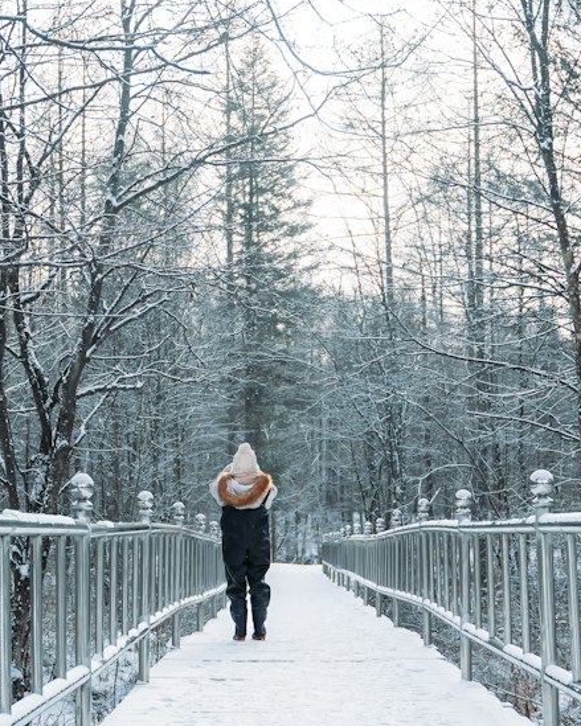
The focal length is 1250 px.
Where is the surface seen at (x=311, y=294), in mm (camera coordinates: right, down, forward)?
(758, -2497, 44927)

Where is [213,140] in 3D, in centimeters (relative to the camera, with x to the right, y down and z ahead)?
(-76, -219, 1218)

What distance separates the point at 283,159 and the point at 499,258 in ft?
13.5

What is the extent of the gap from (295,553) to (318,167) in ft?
163

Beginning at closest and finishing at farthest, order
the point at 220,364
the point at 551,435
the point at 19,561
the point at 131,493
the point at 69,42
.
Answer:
the point at 69,42
the point at 19,561
the point at 220,364
the point at 551,435
the point at 131,493

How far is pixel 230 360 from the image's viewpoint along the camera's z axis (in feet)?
80.6

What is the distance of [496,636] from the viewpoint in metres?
7.37

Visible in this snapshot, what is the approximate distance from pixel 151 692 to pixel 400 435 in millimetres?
23831

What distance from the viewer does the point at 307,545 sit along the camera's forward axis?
189 ft

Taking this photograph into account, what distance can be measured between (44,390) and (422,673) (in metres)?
5.62

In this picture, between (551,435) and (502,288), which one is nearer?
(502,288)

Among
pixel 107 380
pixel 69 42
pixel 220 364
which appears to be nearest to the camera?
pixel 69 42

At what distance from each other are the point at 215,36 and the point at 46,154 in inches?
106

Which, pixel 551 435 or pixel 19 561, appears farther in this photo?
pixel 551 435

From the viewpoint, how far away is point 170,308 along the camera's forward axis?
16.3 metres

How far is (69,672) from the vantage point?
5.71 metres

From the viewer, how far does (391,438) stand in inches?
1209

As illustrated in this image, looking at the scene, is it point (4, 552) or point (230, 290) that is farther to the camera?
point (230, 290)

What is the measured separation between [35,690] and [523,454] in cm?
2672

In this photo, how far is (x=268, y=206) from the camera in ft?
167

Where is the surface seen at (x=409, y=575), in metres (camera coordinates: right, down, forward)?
(1.23, 2.19, 13.12)

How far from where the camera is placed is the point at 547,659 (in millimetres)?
5714

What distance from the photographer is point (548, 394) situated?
13.8 m
